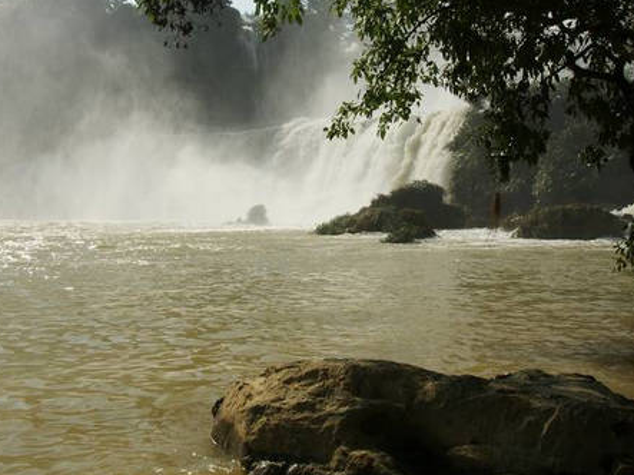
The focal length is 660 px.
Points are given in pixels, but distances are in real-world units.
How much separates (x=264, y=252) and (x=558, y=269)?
988 cm

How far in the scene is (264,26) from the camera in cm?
795

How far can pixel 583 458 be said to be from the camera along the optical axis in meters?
4.42

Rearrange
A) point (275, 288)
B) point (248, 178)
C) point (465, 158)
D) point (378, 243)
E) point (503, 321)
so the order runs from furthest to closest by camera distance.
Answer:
point (248, 178), point (465, 158), point (378, 243), point (275, 288), point (503, 321)

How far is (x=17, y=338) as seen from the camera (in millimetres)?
8897

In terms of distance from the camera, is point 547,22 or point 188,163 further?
point 188,163

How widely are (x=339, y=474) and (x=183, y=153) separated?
58.1m

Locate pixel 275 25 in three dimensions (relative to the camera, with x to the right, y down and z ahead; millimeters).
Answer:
(-524, -2642, 8126)

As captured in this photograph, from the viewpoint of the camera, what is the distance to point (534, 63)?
7.89 meters

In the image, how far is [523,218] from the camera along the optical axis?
107 feet

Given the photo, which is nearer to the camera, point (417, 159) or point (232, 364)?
point (232, 364)

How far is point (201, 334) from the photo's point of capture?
9.35 m

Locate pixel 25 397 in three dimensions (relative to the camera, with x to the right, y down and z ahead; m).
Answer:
(-2.86, 1.57, 6.23)

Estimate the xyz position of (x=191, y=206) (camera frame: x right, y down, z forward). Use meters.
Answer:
(-11.03, -2.68, 56.66)

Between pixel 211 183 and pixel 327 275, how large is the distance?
40.8 m

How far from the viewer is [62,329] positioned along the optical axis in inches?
377

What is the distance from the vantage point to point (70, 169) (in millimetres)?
65783

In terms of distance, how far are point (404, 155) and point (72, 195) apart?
115ft

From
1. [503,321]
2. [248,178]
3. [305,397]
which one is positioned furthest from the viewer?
[248,178]

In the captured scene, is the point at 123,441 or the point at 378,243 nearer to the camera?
the point at 123,441

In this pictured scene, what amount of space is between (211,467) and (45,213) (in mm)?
65319

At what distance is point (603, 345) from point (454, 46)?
14.1ft

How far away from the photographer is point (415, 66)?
1000cm
